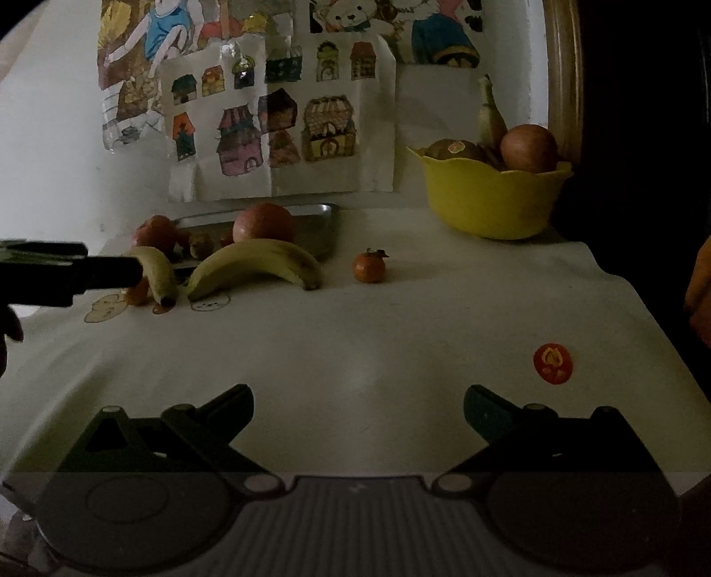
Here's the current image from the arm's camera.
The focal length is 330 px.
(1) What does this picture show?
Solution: It shows a dimly lit table with fruit, a metal tray and a yellow bowl on it, seen from behind a dark gripper.
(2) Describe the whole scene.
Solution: Fruit, including bananas and a small orange fruit with a leafy top, lies on a table with a pale covering, near a metal tray and a yellow bowl that also hold fruit. Colourful pictures of houses and cartoon characters hang on the wall behind. Dark gripper parts show along the bottom of the view, and the room is dimly lit.
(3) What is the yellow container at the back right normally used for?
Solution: It is normally used for holding things such as fruit or other food.
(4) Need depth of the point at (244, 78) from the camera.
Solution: 15.3 in.
